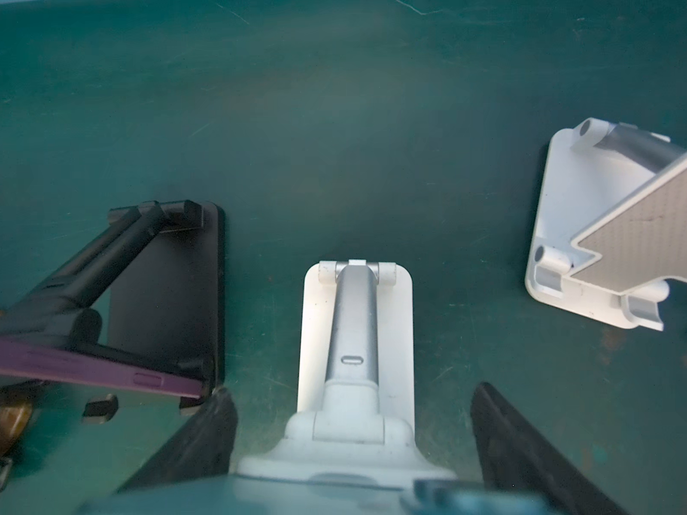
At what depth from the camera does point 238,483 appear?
0.260ft

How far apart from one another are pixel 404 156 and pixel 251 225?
116 mm

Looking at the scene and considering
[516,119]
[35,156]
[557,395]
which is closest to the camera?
[557,395]

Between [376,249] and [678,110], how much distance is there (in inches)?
8.98

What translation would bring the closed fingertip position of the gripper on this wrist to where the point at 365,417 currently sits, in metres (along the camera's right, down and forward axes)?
(0.006, 0.005, 0.006)

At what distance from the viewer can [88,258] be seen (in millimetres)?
136

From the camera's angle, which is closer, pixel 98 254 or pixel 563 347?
pixel 98 254

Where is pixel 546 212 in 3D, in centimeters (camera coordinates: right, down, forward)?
(12.8, -2.7, 18.1)

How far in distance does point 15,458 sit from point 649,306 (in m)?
0.38

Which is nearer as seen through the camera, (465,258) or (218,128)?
(465,258)

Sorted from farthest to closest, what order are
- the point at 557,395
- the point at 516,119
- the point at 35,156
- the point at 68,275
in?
the point at 35,156 > the point at 516,119 > the point at 557,395 > the point at 68,275

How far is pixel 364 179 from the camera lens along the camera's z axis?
200mm

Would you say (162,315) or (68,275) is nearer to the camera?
(68,275)

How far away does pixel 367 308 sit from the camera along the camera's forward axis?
141 millimetres

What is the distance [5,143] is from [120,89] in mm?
97

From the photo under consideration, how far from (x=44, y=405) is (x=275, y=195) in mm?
191

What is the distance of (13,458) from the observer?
0.18 meters

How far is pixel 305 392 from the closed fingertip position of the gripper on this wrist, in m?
0.08

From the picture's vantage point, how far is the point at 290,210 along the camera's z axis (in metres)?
0.20

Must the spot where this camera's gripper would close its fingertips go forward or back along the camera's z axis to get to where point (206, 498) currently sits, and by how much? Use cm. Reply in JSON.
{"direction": "back", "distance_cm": 2.4}

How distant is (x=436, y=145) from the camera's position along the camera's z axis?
0.661ft

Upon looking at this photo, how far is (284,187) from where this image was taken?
0.20m

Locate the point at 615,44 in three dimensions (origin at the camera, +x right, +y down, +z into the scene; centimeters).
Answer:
(20.1, -14.7, 20.7)

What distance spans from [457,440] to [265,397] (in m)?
0.12

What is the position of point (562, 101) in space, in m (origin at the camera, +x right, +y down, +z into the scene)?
(0.156, -0.104, 0.202)

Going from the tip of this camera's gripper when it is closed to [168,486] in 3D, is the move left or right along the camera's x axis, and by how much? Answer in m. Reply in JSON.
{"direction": "left", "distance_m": 0.041}

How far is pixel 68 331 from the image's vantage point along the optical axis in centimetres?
10.3
